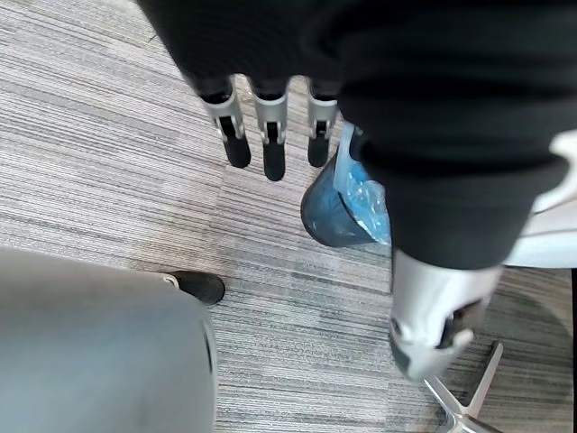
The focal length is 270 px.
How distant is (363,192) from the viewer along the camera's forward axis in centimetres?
35.2

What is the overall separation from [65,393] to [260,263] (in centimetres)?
48.8

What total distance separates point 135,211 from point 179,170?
11.7cm

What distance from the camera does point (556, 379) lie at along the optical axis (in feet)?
2.461

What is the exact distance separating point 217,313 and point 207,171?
0.290m

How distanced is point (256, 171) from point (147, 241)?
26.1 centimetres

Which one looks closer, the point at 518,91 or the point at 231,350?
the point at 518,91

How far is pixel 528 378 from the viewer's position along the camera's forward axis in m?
0.722

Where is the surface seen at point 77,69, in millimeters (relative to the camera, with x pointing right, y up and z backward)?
(-437, 305, -534)

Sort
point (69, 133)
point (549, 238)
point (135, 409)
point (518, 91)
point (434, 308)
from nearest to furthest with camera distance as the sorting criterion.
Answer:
point (518, 91)
point (434, 308)
point (135, 409)
point (549, 238)
point (69, 133)

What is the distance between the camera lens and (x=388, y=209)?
0.063m

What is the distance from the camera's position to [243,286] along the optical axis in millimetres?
559

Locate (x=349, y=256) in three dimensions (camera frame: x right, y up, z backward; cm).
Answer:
(12.1, -7.5, -64.6)

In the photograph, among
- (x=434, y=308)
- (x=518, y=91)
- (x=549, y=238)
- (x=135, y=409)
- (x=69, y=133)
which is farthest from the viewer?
(x=69, y=133)

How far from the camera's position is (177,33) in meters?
0.063

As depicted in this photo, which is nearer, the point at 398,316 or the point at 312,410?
the point at 398,316

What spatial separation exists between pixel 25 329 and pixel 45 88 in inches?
25.48

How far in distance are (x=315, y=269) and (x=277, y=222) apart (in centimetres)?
13.5

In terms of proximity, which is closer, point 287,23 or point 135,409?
point 287,23

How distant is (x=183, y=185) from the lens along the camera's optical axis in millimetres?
556

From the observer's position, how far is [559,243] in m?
0.384

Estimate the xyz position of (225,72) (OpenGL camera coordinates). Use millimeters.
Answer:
(-19, 41, -73)

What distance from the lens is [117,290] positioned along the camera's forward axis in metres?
0.132
